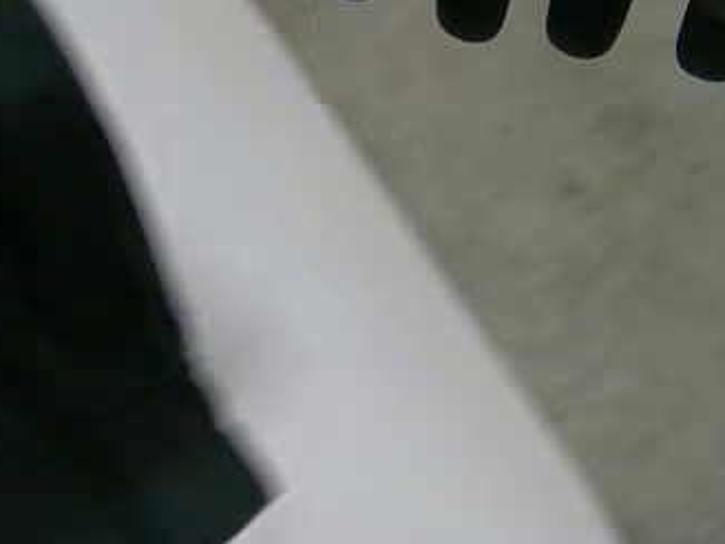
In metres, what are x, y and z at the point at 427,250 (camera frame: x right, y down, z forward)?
(0.046, -0.014, 0.631)

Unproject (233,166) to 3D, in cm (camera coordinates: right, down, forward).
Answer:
(-6.0, -4.8, 40.6)

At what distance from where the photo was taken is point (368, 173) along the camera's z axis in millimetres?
616

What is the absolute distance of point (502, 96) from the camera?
595 mm

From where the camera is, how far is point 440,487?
399 millimetres

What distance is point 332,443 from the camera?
332mm

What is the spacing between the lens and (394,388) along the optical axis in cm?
42.0

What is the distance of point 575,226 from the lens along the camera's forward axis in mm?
605

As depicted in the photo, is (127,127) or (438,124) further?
(438,124)

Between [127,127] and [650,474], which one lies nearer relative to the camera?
[127,127]

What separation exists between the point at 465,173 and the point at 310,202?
175 mm

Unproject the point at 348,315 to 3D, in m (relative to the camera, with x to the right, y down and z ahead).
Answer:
(-0.007, 0.021, 0.423)

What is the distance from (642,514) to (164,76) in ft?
1.535

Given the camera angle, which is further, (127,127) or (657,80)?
(657,80)

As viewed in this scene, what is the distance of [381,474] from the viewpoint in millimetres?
353

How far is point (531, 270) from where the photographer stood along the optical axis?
2.030 ft

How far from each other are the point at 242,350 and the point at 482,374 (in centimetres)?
28.8

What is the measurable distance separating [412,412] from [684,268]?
267mm

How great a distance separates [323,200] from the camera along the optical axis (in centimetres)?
49.2

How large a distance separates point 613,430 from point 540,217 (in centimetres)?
16.4
